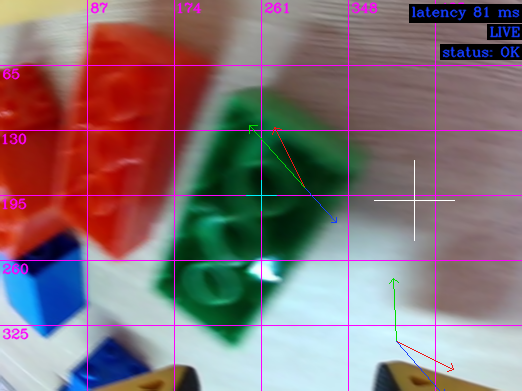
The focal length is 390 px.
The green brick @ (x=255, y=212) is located 2 inches from the end effector's fingertips.
